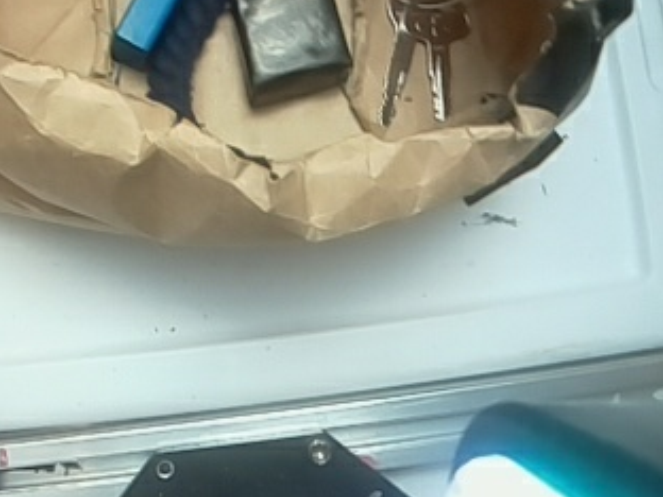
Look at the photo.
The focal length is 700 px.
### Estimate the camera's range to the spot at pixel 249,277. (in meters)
0.306

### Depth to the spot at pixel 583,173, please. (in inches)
13.5

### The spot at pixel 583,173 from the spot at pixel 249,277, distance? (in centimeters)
15.9

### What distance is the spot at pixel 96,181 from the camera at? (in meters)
0.195

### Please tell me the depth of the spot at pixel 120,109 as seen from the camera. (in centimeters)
18.7

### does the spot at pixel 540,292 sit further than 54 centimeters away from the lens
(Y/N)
N.

